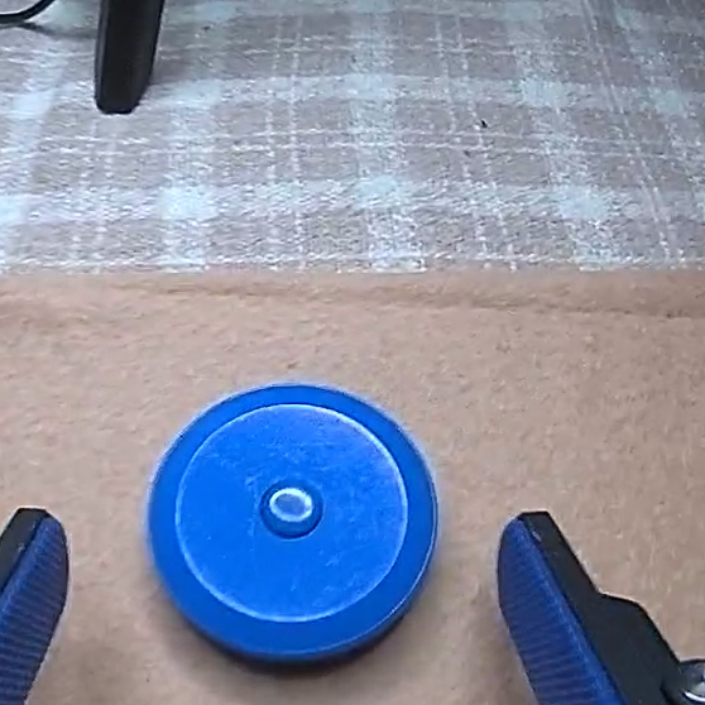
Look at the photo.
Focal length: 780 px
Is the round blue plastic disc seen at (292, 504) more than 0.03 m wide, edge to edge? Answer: yes
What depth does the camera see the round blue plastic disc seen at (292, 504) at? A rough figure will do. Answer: 0.13 m
